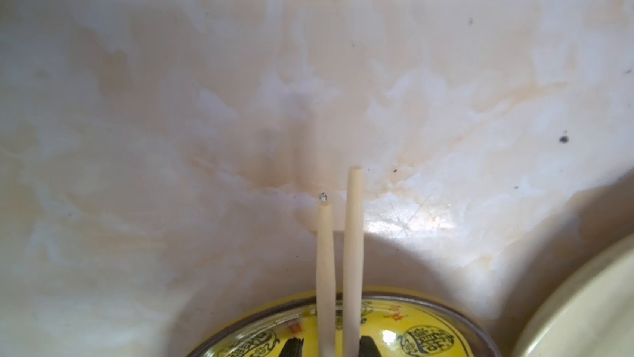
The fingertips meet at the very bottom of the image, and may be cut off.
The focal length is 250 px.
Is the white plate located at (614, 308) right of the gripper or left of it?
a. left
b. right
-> b
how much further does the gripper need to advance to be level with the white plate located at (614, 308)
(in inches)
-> 1.0 inches.
